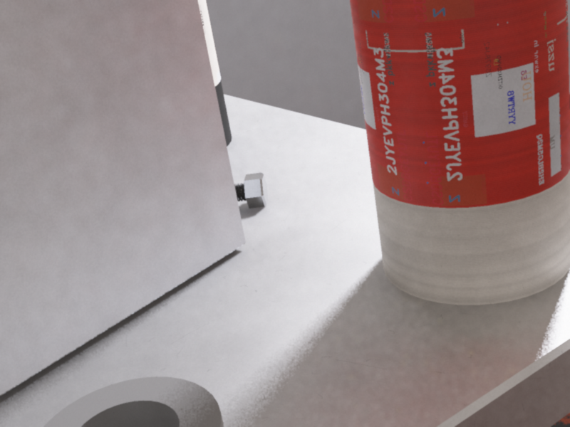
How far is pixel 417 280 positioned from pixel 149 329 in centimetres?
10.7

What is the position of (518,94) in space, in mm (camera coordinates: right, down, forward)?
(78, -40, 274)

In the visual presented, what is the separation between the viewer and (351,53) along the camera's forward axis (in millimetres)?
3031

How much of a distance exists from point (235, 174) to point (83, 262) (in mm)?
173

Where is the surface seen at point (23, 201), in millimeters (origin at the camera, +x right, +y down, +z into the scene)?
(-92, -4, 290)

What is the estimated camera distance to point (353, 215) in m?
0.396

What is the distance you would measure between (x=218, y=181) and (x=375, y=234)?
76 mm

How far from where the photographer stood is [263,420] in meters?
0.262

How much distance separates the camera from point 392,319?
0.305 metres

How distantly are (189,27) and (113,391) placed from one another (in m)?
0.154

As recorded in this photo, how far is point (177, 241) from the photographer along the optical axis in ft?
1.141

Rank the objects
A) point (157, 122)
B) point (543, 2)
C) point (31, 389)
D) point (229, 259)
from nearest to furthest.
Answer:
point (543, 2) → point (31, 389) → point (157, 122) → point (229, 259)

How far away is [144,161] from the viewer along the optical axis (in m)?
0.328

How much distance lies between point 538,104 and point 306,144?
236 millimetres

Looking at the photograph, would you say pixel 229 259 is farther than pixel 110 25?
Yes

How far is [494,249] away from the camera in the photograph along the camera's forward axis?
295mm

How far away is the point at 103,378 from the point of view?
0.299 m

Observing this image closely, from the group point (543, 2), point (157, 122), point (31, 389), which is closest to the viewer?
point (543, 2)

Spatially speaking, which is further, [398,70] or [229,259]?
[229,259]

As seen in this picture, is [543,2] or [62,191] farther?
[62,191]

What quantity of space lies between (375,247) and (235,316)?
0.074 meters

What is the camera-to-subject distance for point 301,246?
1.226 feet

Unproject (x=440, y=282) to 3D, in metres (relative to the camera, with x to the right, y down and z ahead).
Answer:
(0.058, 0.026, 0.306)
